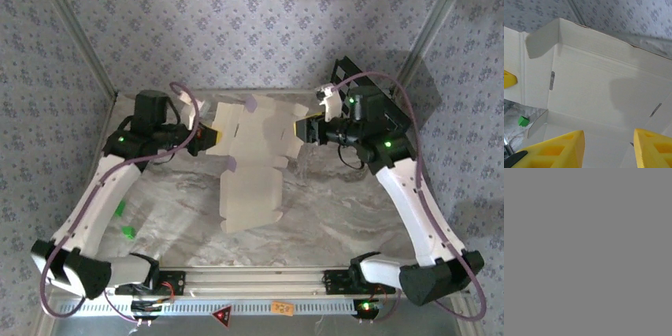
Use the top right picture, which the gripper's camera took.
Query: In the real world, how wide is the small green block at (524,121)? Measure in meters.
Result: 0.045 m.
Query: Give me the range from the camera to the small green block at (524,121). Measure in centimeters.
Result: 57.6 cm.
